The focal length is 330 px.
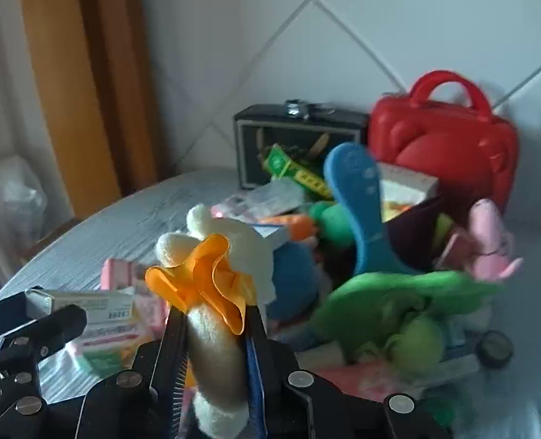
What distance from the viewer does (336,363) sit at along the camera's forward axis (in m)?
0.323

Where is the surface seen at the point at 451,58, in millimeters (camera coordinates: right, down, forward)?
(427, -359, 608)

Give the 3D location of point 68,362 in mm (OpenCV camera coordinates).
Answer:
(-258, 189, 345)

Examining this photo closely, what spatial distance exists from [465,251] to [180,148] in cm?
81.7

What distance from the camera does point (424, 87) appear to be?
0.554 metres

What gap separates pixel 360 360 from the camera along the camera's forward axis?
33.1 centimetres

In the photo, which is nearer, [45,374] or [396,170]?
[45,374]

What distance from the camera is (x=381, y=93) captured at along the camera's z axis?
678 millimetres

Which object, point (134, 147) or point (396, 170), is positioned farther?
point (134, 147)

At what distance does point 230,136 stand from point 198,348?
30.79 inches

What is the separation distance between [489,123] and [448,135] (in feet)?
0.292

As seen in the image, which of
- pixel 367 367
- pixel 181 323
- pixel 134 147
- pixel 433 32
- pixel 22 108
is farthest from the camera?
pixel 22 108

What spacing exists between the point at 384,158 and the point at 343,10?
0.331 metres

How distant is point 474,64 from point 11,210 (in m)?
1.992

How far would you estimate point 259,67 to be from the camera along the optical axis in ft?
2.267

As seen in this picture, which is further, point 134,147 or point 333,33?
point 134,147

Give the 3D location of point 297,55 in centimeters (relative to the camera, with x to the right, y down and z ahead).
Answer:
(6.9, -35.8, 66.3)

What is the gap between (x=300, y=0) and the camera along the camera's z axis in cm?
59.6

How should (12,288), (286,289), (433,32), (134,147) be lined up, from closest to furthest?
(286,289), (12,288), (433,32), (134,147)

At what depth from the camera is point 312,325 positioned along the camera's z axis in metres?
0.358

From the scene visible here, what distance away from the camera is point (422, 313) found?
0.334 m

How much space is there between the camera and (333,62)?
66.2 cm

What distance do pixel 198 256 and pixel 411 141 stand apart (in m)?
0.550
